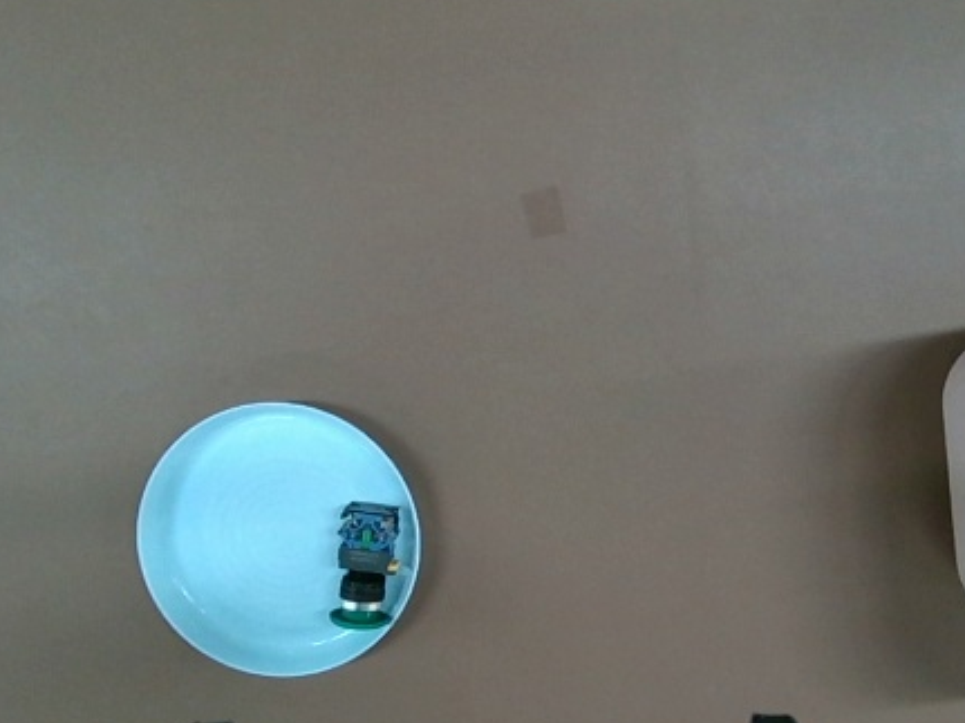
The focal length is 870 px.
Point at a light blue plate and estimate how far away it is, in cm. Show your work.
Pixel: (245, 498)
Endpoints: (278, 404), (278, 674)
Apparent size = 674 − 404 = 270 px
Physical size ≈ 18.2 cm
Distance = focal length × physical size ÷ apparent size = 870 × 18.2 ÷ 270 = 58.6 cm
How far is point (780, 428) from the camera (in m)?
0.574
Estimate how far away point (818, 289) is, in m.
0.563
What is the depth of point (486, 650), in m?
0.592
